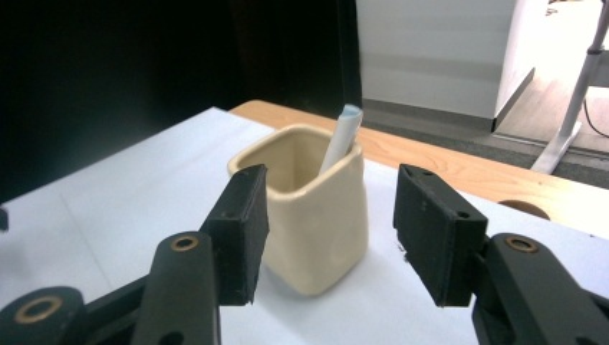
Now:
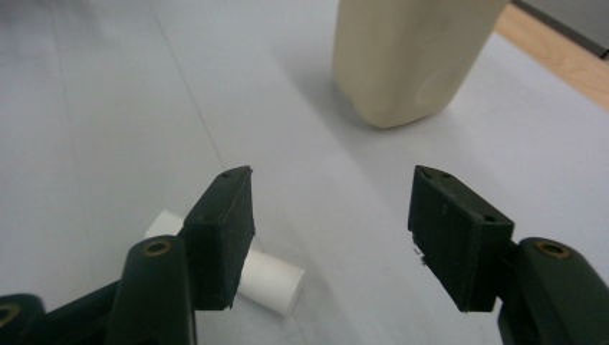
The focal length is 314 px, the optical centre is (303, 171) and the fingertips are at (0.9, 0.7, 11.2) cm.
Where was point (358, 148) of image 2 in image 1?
[303, 322]
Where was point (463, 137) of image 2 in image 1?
[393, 272]
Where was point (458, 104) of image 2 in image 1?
[378, 240]
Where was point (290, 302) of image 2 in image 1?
out of view
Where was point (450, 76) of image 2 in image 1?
[352, 233]
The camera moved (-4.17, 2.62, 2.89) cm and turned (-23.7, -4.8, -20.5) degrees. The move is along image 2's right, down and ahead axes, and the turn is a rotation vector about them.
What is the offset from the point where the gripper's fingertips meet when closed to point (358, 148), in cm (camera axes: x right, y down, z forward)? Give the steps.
In image 1: (303, 322)
Lens distortion: small
Without the rotation = (303, 322) rotated by (23.7, 4.8, 20.5) degrees = (302, 180)
Disparity in x = 302 - 358 = -56 px
Pixels from centre = 302 - 303 = -1 px
Depth = (focal length * move right - pixels from centre * move ahead) / disparity = (314 * (-4.17) - (-1) * 2.89) / (-56) = (-1309.38 - (-2.89)) / (-56) = -1306.49 / (-56) = 23.3 cm
Right of the camera = (x - centre x) * depth / focal length = (358 - 303) * 23.3 / 314 = 4.1 cm
Down from the camera = (y - centre y) * depth / focal length = (148 - 171) * 23.3 / 314 = -1.7 cm
Offset = (right, down, depth) - fingertips = (4.1, -1.7, 23.3) - (0.9, 0.7, 11.2) = (3.2, -2.4, 12.1) cm
Between the fingers? no
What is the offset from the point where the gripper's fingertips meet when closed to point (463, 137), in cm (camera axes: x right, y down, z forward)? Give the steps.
In image 1: (393, 272)
Lens distortion: small
Without the rotation = (393, 272) rotated by (23.7, 4.8, 20.5) degrees = (398, 171)
Disparity in x = 398 - 463 = -65 px
Pixels from centre = 398 - 303 = 95 px
Depth = (focal length * move right - pixels from centre * move ahead) / disparity = (314 * (-4.17) - 95 * 2.89) / (-65) = (-1309.38 - 274.55) / (-65) = -1583.93 / (-65) = 24.4 cm
Right of the camera = (x - centre x) * depth / focal length = (463 - 303) * 24.4 / 314 = 12.4 cm
Down from the camera = (y - centre y) * depth / focal length = (137 - 171) * 24.4 / 314 = -2.6 cm
Offset = (right, down, depth) - fingertips = (12.4, -2.6, 24.4) - (0.9, 0.7, 11.2) = (11.5, -3.3, 13.2) cm
Between the fingers? no
